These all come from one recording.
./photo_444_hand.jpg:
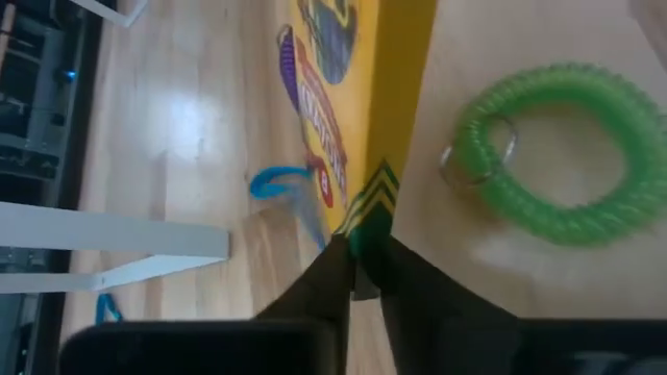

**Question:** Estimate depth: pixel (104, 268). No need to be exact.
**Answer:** 0.30 m

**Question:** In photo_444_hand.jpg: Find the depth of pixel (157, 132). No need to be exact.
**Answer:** 0.28 m

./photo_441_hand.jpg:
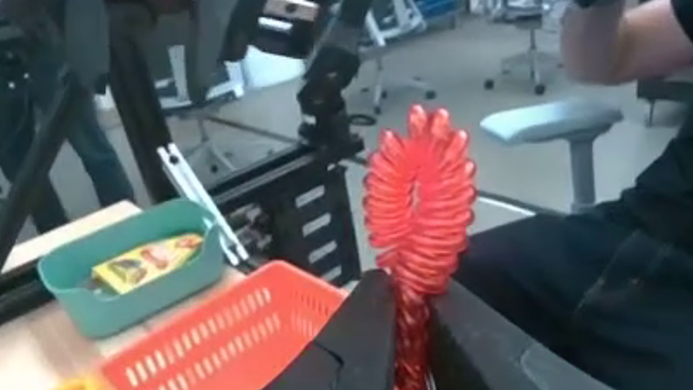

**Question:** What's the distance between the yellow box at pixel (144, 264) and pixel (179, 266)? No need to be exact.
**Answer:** 0.04 m

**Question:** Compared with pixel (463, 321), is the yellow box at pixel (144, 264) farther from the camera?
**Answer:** yes

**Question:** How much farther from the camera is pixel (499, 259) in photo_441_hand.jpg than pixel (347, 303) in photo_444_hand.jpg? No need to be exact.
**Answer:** 0.70 m

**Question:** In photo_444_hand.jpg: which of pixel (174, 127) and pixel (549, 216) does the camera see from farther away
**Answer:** pixel (174, 127)

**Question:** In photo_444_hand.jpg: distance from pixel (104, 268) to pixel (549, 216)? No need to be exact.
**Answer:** 0.34 m

